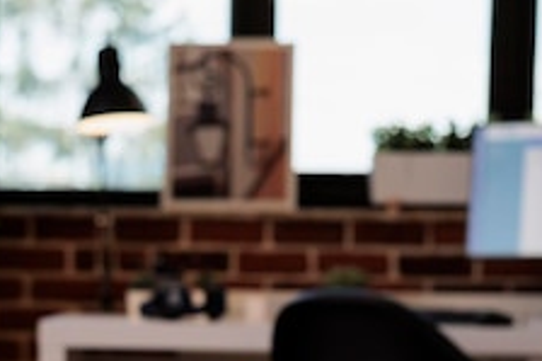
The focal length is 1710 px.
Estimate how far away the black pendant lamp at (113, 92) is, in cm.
443.8
